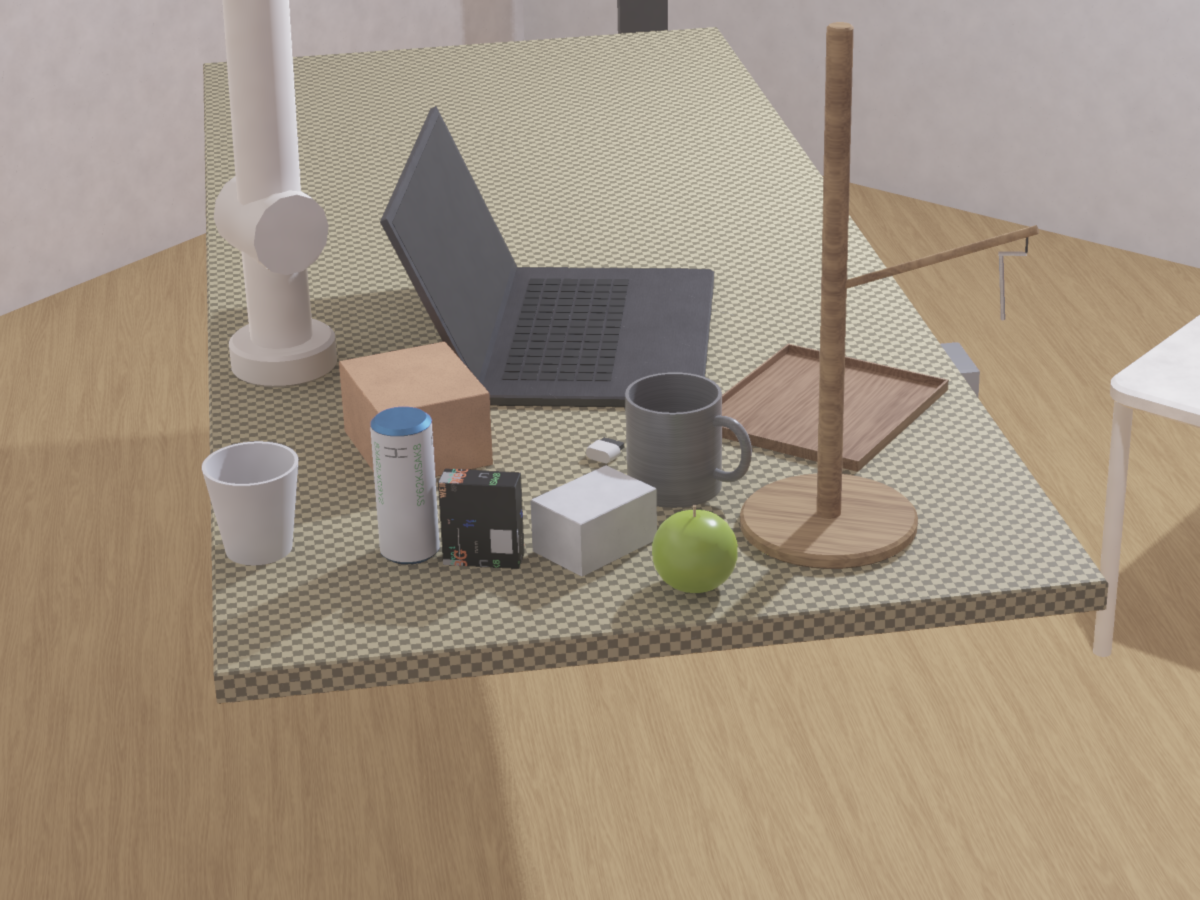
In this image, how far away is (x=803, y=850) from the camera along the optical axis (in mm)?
3152

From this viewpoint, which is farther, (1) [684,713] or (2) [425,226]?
(1) [684,713]

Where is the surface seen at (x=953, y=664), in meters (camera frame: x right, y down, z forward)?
(0.543, 0.330, 3.559)

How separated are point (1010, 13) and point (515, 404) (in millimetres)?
2966

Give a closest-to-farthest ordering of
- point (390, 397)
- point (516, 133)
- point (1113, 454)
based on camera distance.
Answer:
point (390, 397) < point (516, 133) < point (1113, 454)

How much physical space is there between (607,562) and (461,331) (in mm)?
402

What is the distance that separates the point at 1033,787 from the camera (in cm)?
326.8

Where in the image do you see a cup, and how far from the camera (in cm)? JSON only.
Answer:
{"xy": [253, 499], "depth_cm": 201.5}

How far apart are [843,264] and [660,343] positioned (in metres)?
0.485

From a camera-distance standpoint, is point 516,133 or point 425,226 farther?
point 516,133

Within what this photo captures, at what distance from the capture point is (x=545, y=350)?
2.421 meters

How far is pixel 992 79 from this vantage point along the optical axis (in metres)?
5.076

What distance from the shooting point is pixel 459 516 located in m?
2.023

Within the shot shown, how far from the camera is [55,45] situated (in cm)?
477.2

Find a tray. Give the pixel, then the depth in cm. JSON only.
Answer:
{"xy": [793, 405], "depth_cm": 231.0}

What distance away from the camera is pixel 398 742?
3407 mm

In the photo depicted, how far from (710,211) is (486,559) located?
882mm

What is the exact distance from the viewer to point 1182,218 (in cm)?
490.3

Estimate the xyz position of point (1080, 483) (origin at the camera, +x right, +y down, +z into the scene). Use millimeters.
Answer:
(845, 59, 4073)
